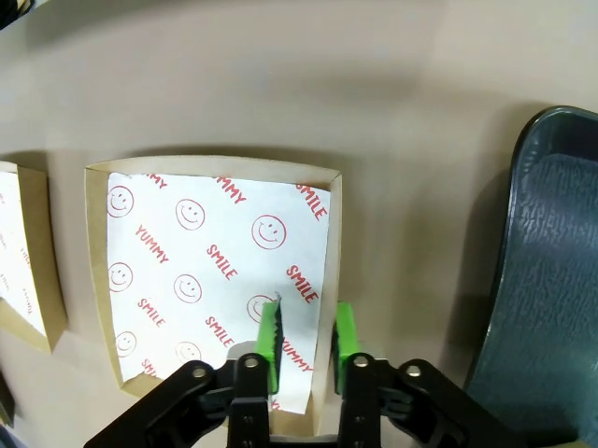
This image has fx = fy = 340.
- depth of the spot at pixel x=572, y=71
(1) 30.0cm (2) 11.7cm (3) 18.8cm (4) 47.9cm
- 2
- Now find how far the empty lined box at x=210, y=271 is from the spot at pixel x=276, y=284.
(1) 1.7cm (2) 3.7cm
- 2
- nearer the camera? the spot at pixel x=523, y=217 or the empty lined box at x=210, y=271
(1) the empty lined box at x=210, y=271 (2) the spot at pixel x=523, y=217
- 2
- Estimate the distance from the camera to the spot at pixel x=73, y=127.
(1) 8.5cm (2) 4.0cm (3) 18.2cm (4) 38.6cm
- 3
